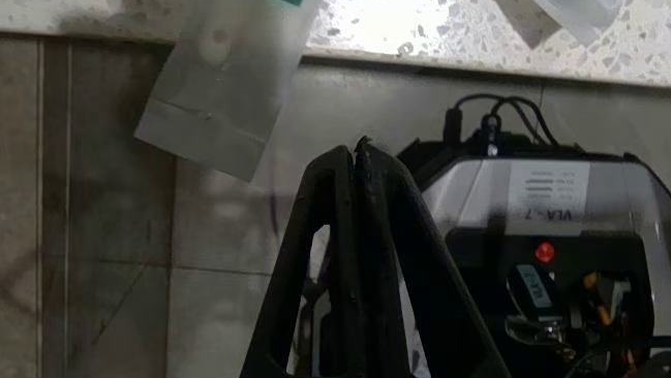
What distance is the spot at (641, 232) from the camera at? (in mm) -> 882 mm
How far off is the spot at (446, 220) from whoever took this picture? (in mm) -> 853 mm
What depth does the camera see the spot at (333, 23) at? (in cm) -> 22.1 cm
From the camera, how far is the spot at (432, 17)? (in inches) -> 8.8 in
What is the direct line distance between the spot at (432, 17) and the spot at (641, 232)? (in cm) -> 75.9 cm
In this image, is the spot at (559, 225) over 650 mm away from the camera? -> yes
